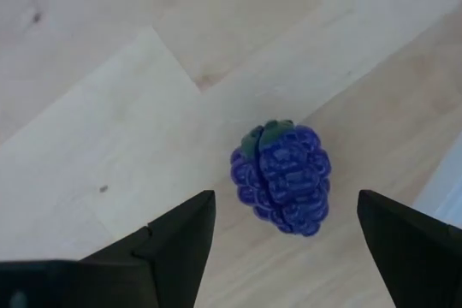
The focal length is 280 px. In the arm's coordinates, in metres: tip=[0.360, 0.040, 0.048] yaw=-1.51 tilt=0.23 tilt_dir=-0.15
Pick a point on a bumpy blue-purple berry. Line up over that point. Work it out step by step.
Bumpy blue-purple berry: at (281, 178)
Spot straight below the gripper: (285, 196)
Offset right in the image ~ -0.002 m
Offset up in the image ~ 0.007 m
Image right, in the arm's axes = (cos(yaw), sin(yaw)) = (cos(-1.51), sin(-1.51)) = (0.061, -0.998)
Image up, in the arm's axes = (-sin(yaw), cos(yaw)) = (0.998, 0.061)
Move = offset right * image right + offset up * image up = -0.002 * (0.061, -0.998) + 0.007 * (0.998, 0.061) = (0.007, 0.002) m
Target = tip + move = (0.360, 0.040) + (0.007, 0.002) = (0.367, 0.042) m
Length of the move = sqrt(0.007**2 + 0.002**2) = 0.007 m
Lined up to begin with (within 0.02 m)? 0.007 < 0.02, so yes
